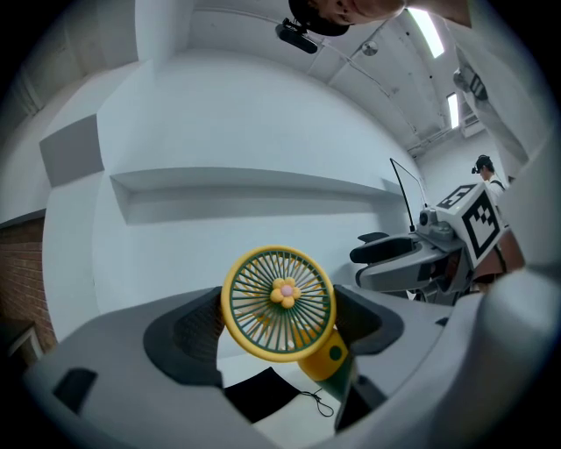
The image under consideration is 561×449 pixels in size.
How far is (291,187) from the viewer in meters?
0.694

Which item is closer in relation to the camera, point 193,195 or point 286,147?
point 193,195

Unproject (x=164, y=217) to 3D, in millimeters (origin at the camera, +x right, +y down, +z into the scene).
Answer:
(-473, -22, 439)

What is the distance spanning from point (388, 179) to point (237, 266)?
59.20 inches

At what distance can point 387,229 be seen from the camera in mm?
1119

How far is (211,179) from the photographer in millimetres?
485

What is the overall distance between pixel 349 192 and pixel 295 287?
0.978m

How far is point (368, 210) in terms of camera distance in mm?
1011

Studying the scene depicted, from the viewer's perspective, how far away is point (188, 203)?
491mm

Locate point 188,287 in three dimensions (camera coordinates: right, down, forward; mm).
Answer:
(-355, 249, 426)

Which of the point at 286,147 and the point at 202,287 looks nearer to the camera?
the point at 202,287

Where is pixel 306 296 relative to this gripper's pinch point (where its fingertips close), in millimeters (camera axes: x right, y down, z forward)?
(13, 6, -12)

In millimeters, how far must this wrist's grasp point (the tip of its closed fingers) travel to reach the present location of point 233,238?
479

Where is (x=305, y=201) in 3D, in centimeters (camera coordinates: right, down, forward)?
(14.4, -12.6, 74.0)

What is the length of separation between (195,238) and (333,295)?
0.542 m

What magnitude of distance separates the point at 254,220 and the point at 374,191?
3.187 feet

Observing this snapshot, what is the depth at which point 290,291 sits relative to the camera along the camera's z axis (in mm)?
95

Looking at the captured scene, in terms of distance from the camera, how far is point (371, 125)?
1311 mm

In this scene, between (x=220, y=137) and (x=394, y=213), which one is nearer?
(x=220, y=137)

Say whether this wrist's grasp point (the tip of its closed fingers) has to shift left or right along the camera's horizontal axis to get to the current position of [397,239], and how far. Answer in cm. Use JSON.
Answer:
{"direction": "right", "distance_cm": 17.0}

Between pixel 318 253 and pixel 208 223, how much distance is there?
0.570m

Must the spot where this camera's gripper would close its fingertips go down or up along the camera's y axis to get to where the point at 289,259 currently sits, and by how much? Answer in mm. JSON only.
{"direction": "up", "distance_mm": 23}

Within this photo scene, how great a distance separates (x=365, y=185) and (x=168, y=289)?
1.203 meters

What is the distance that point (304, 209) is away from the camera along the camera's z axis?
2.379ft

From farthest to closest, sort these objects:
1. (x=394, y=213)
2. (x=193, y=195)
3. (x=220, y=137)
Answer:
(x=394, y=213) → (x=193, y=195) → (x=220, y=137)

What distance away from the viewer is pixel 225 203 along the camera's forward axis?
1.828 ft

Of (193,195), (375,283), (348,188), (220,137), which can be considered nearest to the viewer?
(375,283)
